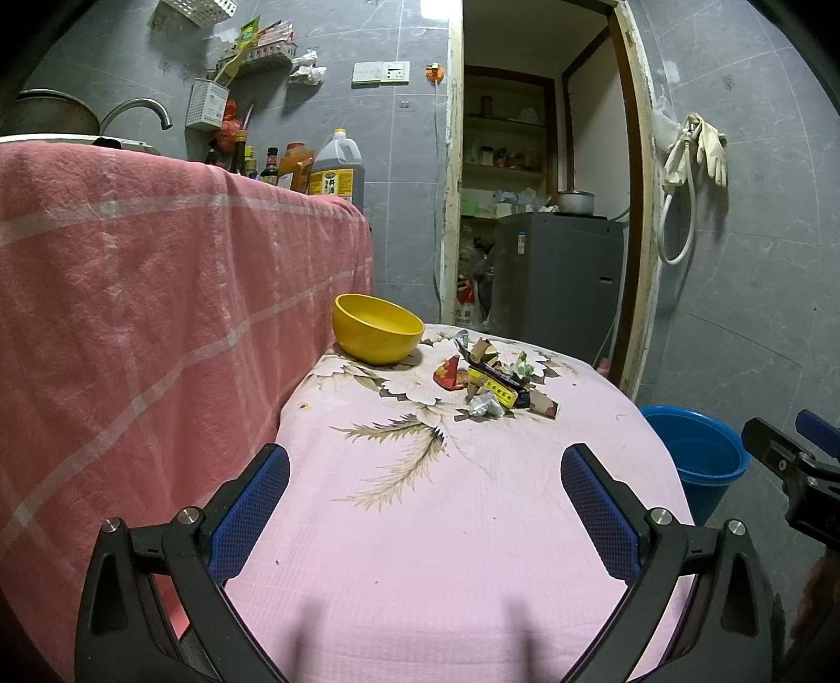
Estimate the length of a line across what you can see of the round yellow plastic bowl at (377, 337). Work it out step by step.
Real size ≈ 12.3 cm
Edges: (332, 315), (416, 346)
Size in pixels = √((416 − 332)² + (346 − 315)²) = 90 px
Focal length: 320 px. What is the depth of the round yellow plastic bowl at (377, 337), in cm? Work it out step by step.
Distance = focal length × real size / size in pixels = 320 × 12.3 / 90 = 43.7 cm
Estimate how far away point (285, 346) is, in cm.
34.2
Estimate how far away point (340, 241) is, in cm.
51.8
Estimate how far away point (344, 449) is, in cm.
26.8
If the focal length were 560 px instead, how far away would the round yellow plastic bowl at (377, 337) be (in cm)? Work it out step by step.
Distance = focal length × real size / size in pixels = 560 × 12.3 / 90 = 76.5 cm
